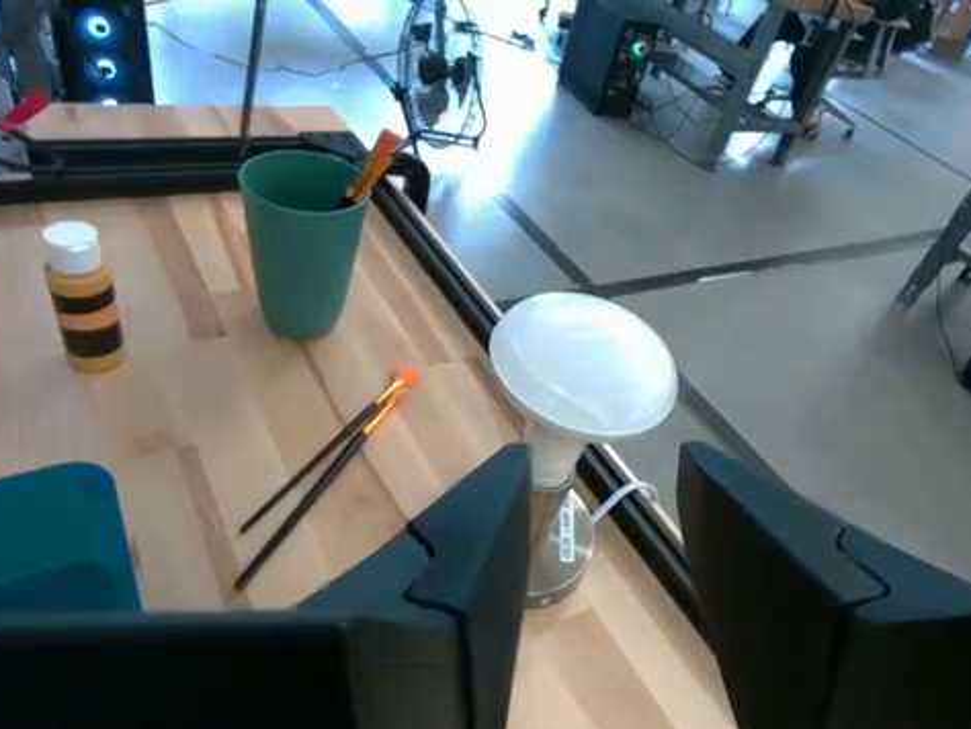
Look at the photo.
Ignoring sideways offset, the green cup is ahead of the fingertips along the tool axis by 35.8 centimeters.
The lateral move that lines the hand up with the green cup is 18.2 centimeters to the left.
